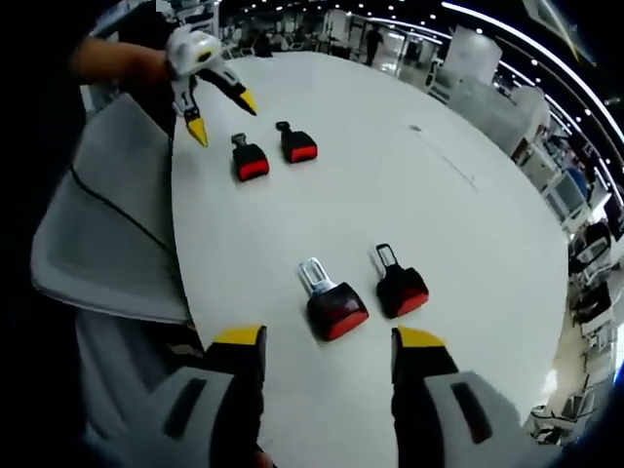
Give the depth of point (224, 123) relative to the camera. (Unit: millimetres) Format: JSON
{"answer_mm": 393}
Give the depth of point (185, 219) relative to the camera. (Unit: millimetres) Format: JSON
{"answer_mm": 246}
Give the depth of point (256, 285) relative to the camera. (Unit: millimetres) Format: JSON
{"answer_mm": 212}
Give the depth of point (398, 239) relative to the camera. (Unit: millimetres) Format: JSON
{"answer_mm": 263}
Give the depth of point (310, 85) relative to the camera. (Unit: millimetres) Format: JSON
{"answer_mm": 584}
Give the depth of point (311, 303) relative to the camera. (Unit: millimetres) Format: JSON
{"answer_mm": 192}
